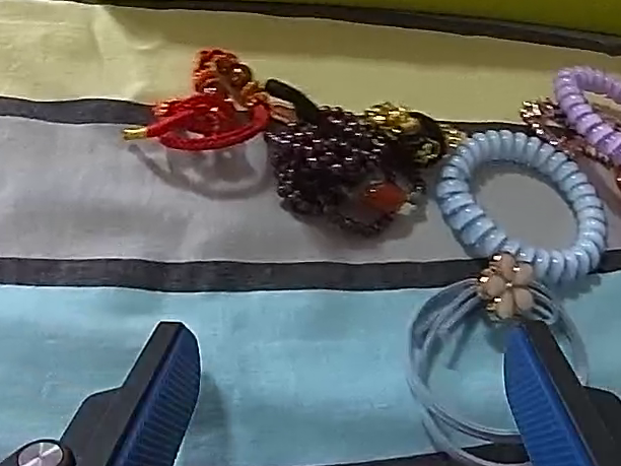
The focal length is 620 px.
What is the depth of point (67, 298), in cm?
13.0
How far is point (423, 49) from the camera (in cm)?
21.9
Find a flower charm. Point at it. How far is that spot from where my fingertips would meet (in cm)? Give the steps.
Where the fingertips would meet: at (355, 333), depth ≈ 13.1 cm
Flower charm: at (506, 282), depth ≈ 14.9 cm
Ahead = object depth − fingertip depth = 14.9 − 13.1 = 1.8 cm
Right of the fingertips ≈ 3.7 cm
Down from the fingertips ≈ -0.7 cm
Total distance = √(ahead² + right² + down²) = √(1.8² + 3.7² + (-0.7)²) = 4.2 cm
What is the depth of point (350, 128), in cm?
16.1
